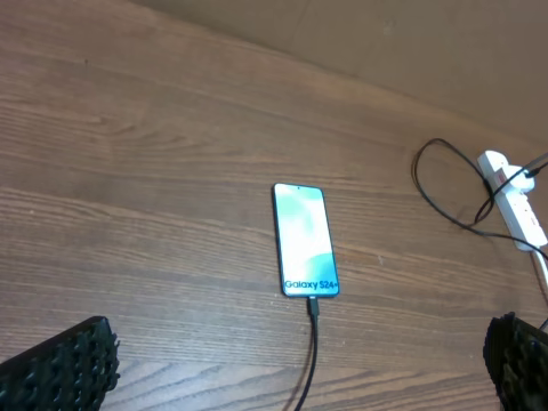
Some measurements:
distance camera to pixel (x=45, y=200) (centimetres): 40.2
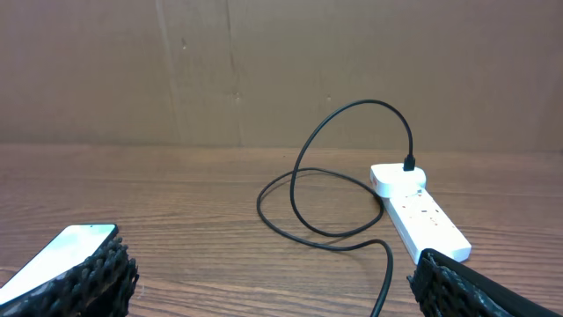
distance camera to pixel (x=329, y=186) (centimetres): 48.8
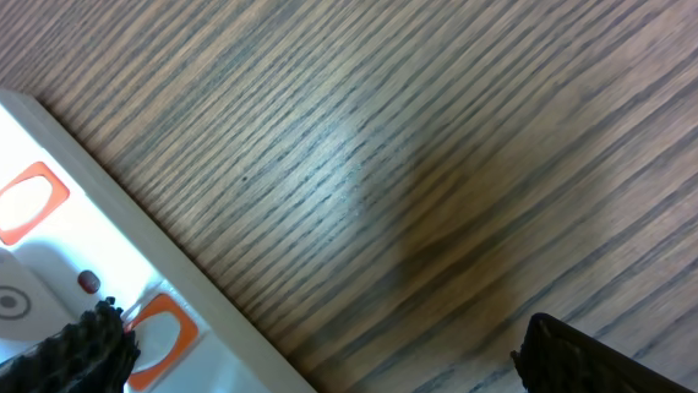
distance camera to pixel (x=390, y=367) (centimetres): 12.2
